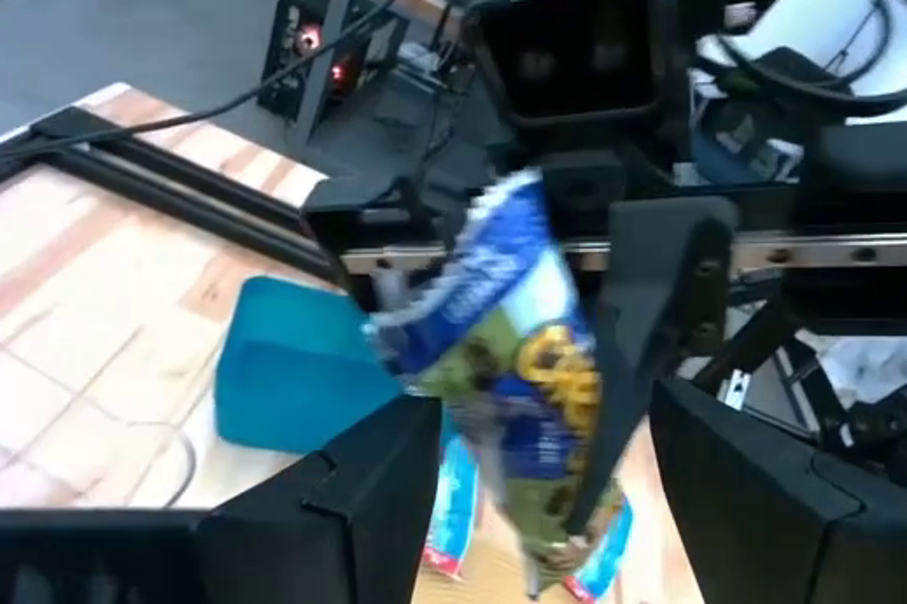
fingertip-to-bar at pixel 505,338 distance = 22 mm
